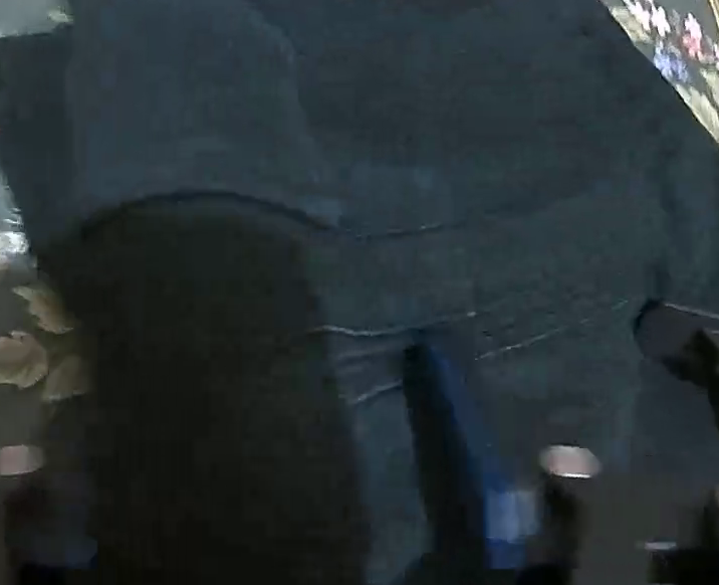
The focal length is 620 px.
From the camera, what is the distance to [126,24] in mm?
117

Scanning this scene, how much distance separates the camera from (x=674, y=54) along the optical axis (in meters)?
0.266

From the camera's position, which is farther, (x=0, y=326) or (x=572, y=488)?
(x=0, y=326)

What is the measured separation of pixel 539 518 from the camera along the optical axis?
0.076 m

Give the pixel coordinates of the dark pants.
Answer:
[392, 104]

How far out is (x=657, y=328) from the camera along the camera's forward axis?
6.17 inches

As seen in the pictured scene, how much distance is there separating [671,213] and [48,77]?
17.3 centimetres

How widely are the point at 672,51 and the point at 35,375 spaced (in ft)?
0.997

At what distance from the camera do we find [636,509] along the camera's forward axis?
0.074 m

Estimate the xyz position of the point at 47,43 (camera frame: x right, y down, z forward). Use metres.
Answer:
(-0.076, -0.059, 0.128)

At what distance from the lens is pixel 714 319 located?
15.9 cm

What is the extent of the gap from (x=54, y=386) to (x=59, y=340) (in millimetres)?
10

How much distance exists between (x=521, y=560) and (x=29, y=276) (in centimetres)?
11.1

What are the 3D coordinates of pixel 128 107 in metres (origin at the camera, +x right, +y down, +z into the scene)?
(-0.046, -0.036, 0.112)

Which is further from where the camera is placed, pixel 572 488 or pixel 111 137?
pixel 111 137

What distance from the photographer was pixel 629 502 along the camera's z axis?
76 millimetres

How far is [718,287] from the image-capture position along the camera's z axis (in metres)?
0.175
